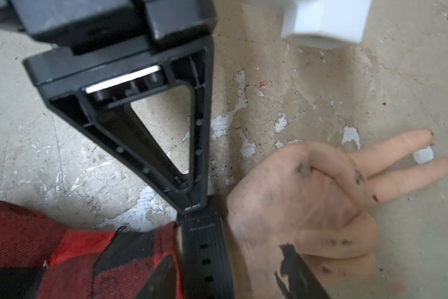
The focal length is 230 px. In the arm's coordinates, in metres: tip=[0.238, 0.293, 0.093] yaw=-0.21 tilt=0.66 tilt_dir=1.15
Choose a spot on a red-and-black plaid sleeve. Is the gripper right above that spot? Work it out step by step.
Red-and-black plaid sleeve: pixel (10, 277)
Spot straight below the gripper: (226, 258)
Offset right in the picture ≈ -0.097 m
Offset up in the picture ≈ -0.008 m
Picture right, in the arm's axes = (cos(yaw), sin(yaw)) = (cos(-0.21), sin(-0.21)) = (0.978, -0.208)
Picture up, in the arm's axes = (-sin(yaw), cos(yaw)) = (0.208, 0.978)
Move = offset right × picture right + offset up × picture up = -0.097 × (0.978, -0.208) + (-0.008) × (0.208, 0.978) = (-0.097, 0.012) m
Goal = tip + move = (0.238, 0.293) + (-0.097, 0.012) = (0.141, 0.305) m
Distance to move = √((-0.097)² + 0.012²) = 0.098 m
Lined up (within 0.02 m)? 0.098 ≥ 0.02, so no
